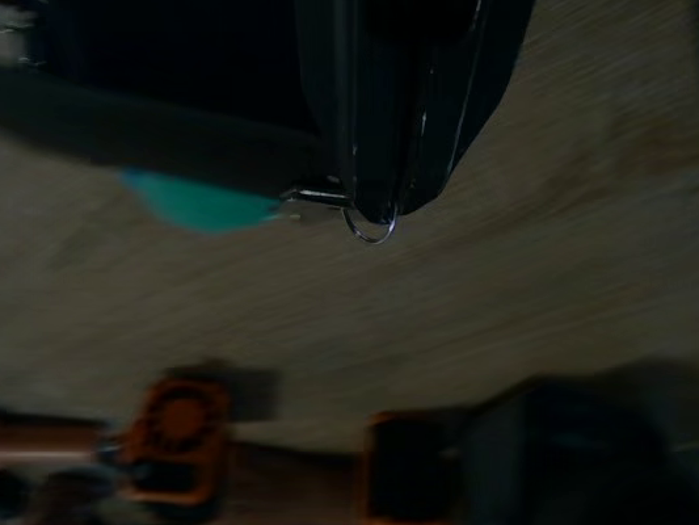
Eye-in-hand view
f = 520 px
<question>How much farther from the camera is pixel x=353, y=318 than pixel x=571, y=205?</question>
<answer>roughly 8.3 cm</answer>
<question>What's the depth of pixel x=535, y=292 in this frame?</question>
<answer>roughly 28.3 cm</answer>
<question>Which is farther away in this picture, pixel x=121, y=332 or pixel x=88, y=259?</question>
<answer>pixel x=121, y=332</answer>
